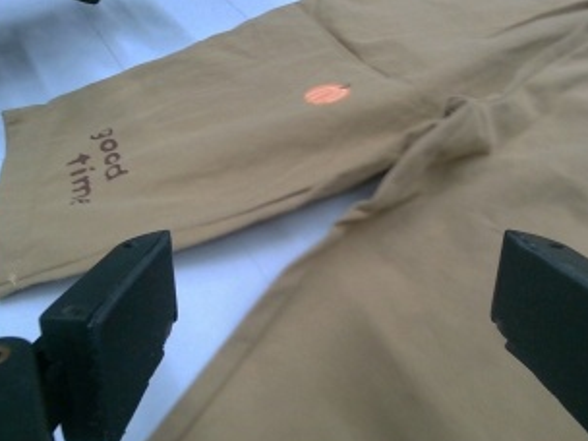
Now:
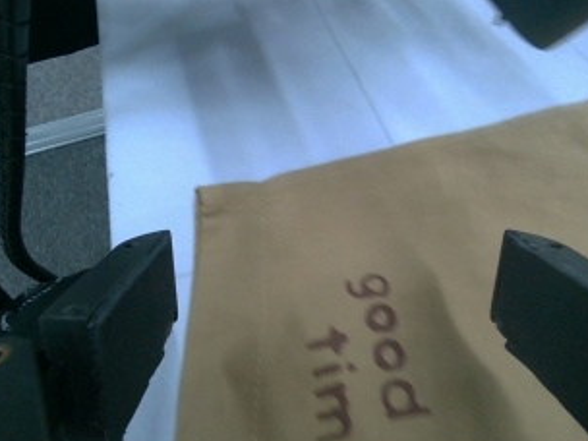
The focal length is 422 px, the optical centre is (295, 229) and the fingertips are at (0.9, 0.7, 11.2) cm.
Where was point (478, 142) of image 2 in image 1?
[167, 59]
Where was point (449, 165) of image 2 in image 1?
[151, 73]
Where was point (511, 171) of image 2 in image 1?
[182, 68]
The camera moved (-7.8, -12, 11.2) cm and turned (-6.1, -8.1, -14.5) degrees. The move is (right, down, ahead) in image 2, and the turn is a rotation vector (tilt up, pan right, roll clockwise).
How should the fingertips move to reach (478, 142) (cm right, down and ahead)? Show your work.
Match in image 1: (167, 59)
Lens distortion: small
Without the rotation = (167, 59) rotated by (6.1, 8.1, 14.5) degrees = (277, -11)
Parallax in x = 277 - 478 = -201 px
Pixels from centre = 277 - 295 = -18 px
Depth = (focal length * move right - pixels from centre * move ahead) / parallax = (422 * (-7.8) - (-18) * 11.2) / (-201) = (-3291.6 - (-201.6)) / (-201) = -3090 / (-201) = 15.4 cm
Right of the camera = (x - centre x) * depth / focal length = (478 - 295) * 15.4 / 422 = 6.7 cm
Down from the camera = (y - centre y) * depth / focal length = (142 - 229) * 15.4 / 422 = -3.2 cm
Offset = (right, down, depth) - fingertips = (6.7, -3.2, 15.4) - (0.9, 0.7, 11.2) = (5.8, -3.9, 4.2) cm
Between the fingers? no
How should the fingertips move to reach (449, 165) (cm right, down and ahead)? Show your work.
Match in image 1: (151, 73)
Lens distortion: small
Without the rotation = (151, 73) rotated by (6.1, 8.1, 14.5) degrees = (258, 1)
Parallax in x = 258 - 449 = -191 px
Pixels from centre = 258 - 295 = -37 px
Depth = (focal length * move right - pixels from centre * move ahead) / parallax = (422 * (-7.8) - (-37) * 11.2) / (-191) = (-3291.6 - (-414.4)) / (-191) = -2877.2 / (-191) = 15.1 cm
Right of the camera = (x - centre x) * depth / focal length = (449 - 295) * 15.1 / 422 = 5.5 cm
Down from the camera = (y - centre y) * depth / focal length = (165 - 229) * 15.1 / 422 = -2.3 cm
Offset = (right, down, depth) - fingertips = (5.5, -2.3, 15.1) - (0.9, 0.7, 11.2) = (4.6, -3.0, 3.9) cm
Between the fingers? no
